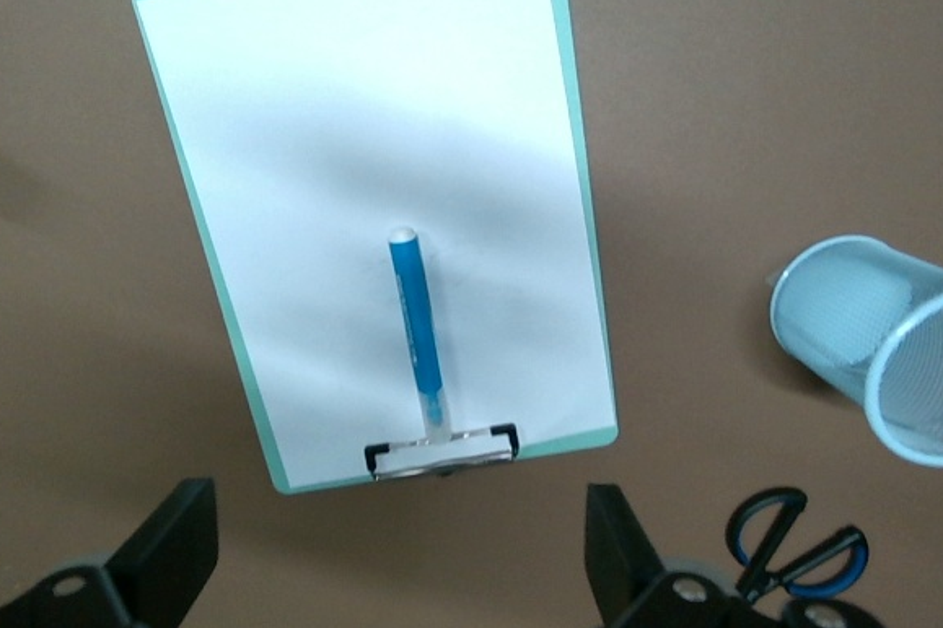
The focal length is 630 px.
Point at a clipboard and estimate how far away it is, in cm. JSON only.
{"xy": [359, 88], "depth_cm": 33.8}
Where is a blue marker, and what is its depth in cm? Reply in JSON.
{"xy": [406, 257], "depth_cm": 35.0}
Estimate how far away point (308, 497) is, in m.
0.410
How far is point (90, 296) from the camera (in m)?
0.373
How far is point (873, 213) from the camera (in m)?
0.357
